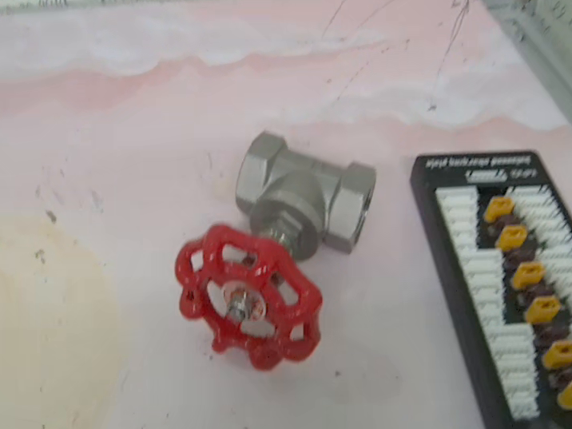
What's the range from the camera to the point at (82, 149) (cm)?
Roughly 31.2 centimetres.
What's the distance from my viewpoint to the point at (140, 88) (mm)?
The point at (140, 88) sits about 347 millimetres away.
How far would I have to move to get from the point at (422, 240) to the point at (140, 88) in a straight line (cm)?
It's about 20.0 centimetres.
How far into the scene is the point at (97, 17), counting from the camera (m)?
Its depth is about 0.383 metres.
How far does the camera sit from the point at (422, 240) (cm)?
Looks like 28.4 centimetres.
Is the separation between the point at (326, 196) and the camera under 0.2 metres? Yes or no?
No.
